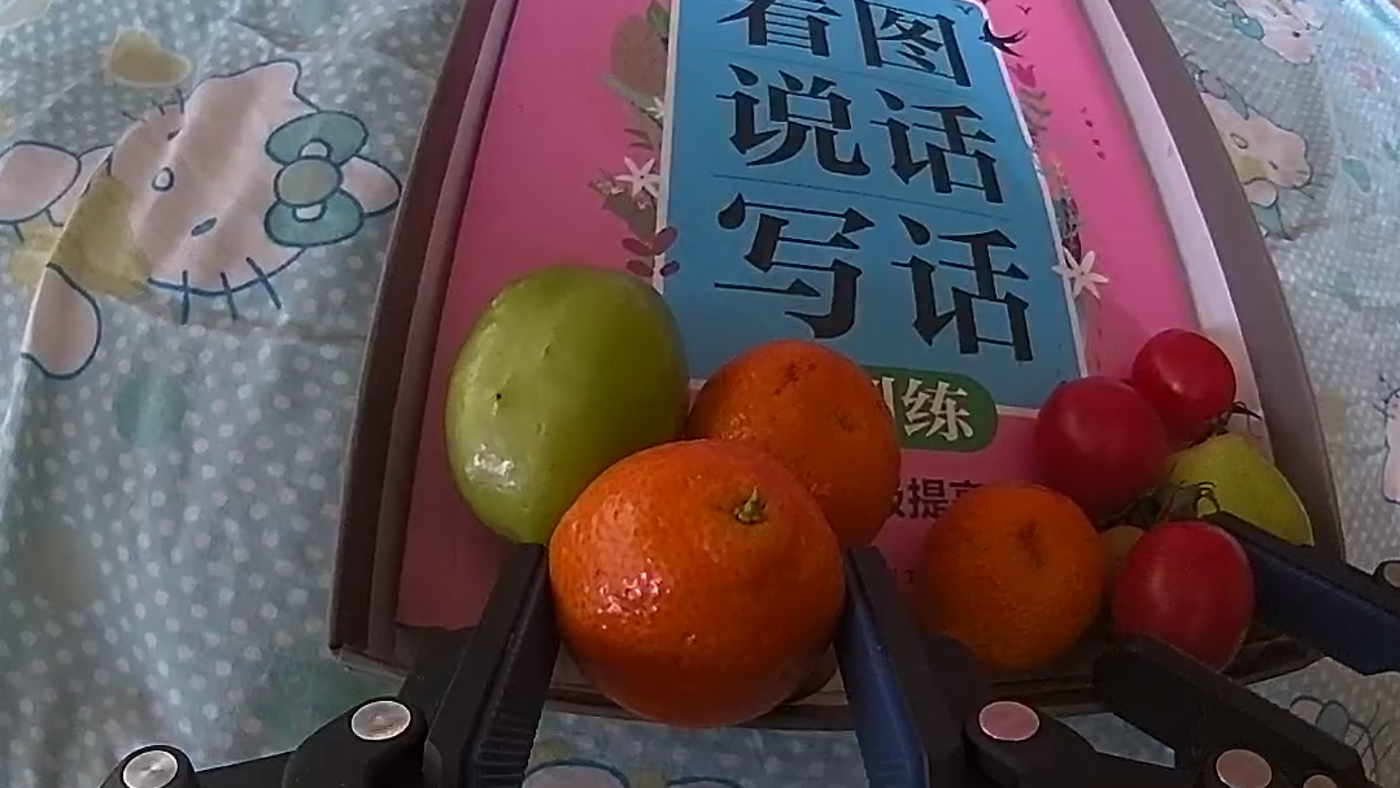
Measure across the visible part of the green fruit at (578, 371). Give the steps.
Real size ~ 4.8 cm
Edge pixels: (452, 471), (665, 303)
Size in the image = sqrt((665 - 452)**2 + (471 - 303)**2) = 271 px
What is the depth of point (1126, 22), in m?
0.254
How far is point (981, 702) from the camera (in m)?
0.082
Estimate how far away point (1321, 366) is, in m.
0.227
